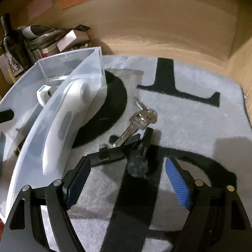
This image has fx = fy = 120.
How far is the mat at (208, 126) from me, looking through this camera?
A. 0.152m
B. 0.080m
C. 0.042m
D. 0.289m
Answer:
A. 0.152m
Report the depth value at the surface at (91, 41).
A. 0.638m
B. 0.301m
Answer:
B. 0.301m
What's the distance from my viewpoint to the surface at (126, 42)?
A. 0.290m
B. 0.475m
C. 0.177m
D. 0.108m
Answer:
A. 0.290m
Would you say the surface at (159, 109) lies more than 0.08m from where the camera is?
A. No
B. Yes
Answer:
B. Yes
Could you check which is nearer to the camera, the bin at (32, 139) or the surface at (69, 130)?
A. the surface at (69, 130)
B. the bin at (32, 139)
Answer:
B. the bin at (32, 139)
